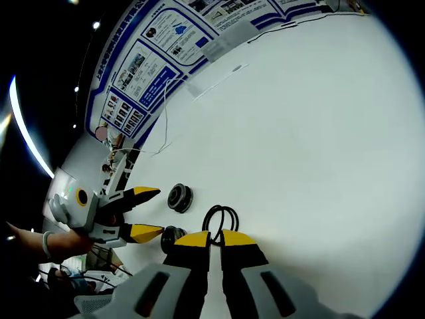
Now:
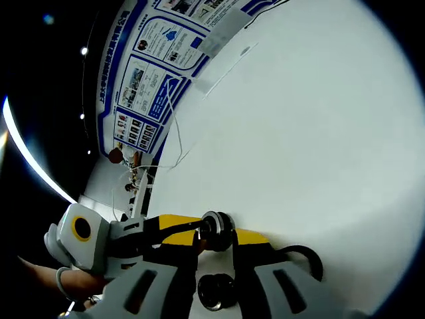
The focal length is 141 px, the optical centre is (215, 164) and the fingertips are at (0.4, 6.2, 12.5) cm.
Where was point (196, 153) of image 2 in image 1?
[180, 146]
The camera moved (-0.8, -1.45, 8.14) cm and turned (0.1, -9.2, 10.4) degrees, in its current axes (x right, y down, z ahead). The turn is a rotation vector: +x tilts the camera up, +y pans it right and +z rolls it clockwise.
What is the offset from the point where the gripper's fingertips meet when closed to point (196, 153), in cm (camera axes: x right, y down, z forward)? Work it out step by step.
Match in image 1: (180, 146)
Lens distortion: small
Corrected for the turn = (180, 146) rotated by (-0.1, 9.2, -10.4) degrees = (201, 151)
Shift in x = 201 − 196 = 5 px, too small to triangulate
Depth by eye ≈ 29.5 cm
Right of the camera ≈ -3.8 cm
Down from the camera ≈ -2.4 cm
Offset = (right, down, depth) − fingertips = (-3.8, -2.4, 29.5) − (0.4, 6.2, 12.5) = (-4.2, -8.6, 17.0) cm
Is that point where the fingertips would close? no
